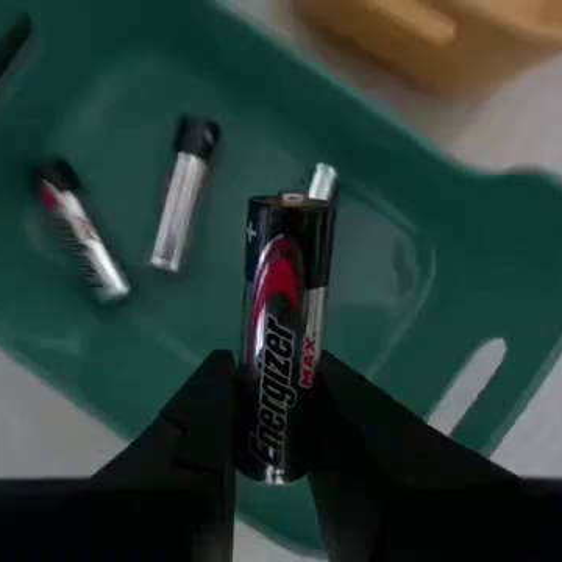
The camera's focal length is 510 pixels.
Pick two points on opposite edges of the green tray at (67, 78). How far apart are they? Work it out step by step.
Actual size ≈ 10.3 cm
Opposite edges: (126, 436), (317, 68)
Apparent size = √((317 - 126)² + (436 - 68)²) = 415 px
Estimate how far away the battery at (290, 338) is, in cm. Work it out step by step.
Actual size ≈ 1.2 cm
Opposite edges: (244, 335), (321, 341)
Apparent size = √((321 - 244)² + (341 - 335)²) = 77 px
Distance = focal length × actual size / apparent size = 510 × 1.2 / 77 = 7.9 cm
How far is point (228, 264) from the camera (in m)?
0.17
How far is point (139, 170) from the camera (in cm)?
16.5
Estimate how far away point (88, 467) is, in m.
0.17
